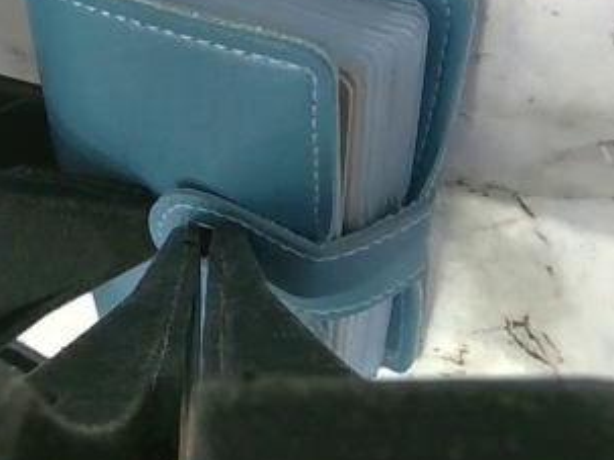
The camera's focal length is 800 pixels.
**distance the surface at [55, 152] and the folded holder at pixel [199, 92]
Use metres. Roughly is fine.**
~0.05 metres

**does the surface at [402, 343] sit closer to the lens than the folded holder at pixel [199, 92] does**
no

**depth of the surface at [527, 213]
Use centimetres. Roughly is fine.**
~15 centimetres

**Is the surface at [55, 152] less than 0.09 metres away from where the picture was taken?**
no

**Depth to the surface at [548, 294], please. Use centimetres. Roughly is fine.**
~16 centimetres

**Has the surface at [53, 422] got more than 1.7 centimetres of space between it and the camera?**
yes

